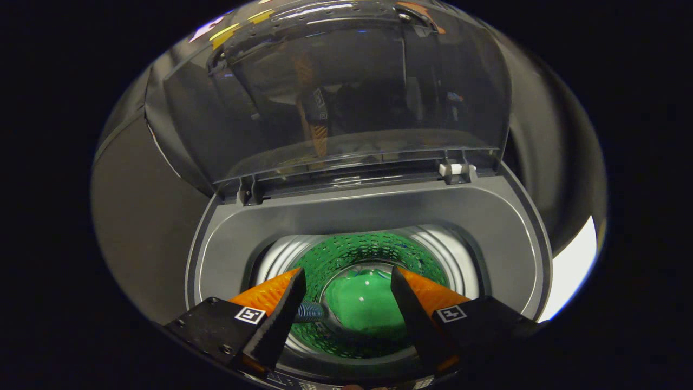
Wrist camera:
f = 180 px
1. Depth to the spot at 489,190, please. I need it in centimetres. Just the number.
15.6
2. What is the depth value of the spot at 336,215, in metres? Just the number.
0.208
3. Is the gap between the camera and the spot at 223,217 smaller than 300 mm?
Yes.
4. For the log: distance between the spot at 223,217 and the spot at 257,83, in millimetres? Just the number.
188
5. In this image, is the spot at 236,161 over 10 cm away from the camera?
Yes.
